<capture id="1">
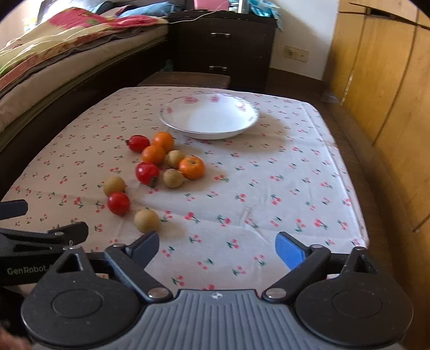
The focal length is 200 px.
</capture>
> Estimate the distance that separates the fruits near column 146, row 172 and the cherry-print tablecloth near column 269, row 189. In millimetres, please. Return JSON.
{"result_mm": 162}
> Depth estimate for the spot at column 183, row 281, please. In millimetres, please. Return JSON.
{"result_mm": 177}
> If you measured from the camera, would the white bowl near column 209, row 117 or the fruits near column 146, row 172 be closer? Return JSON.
{"result": "fruits"}
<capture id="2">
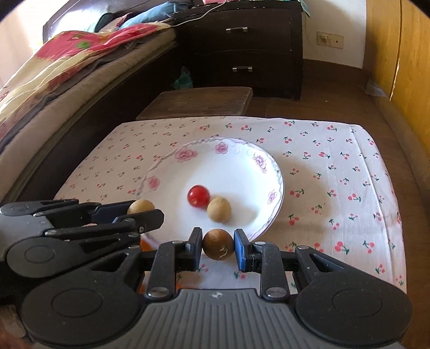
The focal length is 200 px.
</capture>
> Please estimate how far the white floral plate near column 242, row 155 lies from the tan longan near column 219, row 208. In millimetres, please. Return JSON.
{"result_mm": 96}
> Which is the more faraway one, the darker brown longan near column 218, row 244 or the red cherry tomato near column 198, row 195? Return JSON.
{"result": "red cherry tomato"}
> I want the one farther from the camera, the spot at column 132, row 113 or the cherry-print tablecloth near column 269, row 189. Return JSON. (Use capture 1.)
{"result": "spot at column 132, row 113"}
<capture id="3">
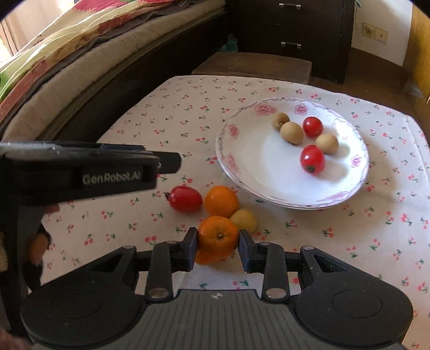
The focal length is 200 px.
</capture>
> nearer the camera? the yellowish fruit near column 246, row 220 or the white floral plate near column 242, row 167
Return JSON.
{"result": "yellowish fruit"}
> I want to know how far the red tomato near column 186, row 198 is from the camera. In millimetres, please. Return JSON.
{"result_mm": 204}
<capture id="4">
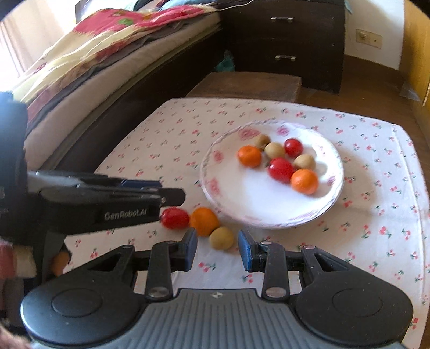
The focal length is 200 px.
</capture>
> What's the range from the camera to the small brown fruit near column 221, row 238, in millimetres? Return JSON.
{"result_mm": 208}
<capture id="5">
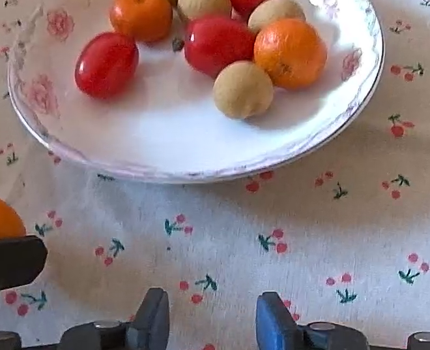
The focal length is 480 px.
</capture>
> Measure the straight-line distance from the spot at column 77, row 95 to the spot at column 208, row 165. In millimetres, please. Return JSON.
{"result_mm": 80}
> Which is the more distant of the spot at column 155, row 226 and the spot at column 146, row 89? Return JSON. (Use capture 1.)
{"result": "spot at column 146, row 89"}
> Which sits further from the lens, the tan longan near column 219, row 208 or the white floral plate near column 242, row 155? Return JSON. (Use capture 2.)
{"result": "white floral plate"}
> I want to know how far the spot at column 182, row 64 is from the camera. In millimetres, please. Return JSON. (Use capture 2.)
{"result_mm": 804}
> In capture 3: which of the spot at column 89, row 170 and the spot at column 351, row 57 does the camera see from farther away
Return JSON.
{"result": "spot at column 351, row 57"}
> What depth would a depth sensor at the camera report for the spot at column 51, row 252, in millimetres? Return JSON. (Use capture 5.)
{"result_mm": 200}
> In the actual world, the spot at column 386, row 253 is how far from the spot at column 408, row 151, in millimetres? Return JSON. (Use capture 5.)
{"result_mm": 54}
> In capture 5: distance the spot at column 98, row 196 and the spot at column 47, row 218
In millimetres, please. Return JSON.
{"result_mm": 26}
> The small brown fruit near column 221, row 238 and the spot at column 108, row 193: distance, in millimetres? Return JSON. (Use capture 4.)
{"result_mm": 128}
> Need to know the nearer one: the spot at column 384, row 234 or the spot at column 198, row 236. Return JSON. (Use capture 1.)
{"result": "spot at column 198, row 236"}
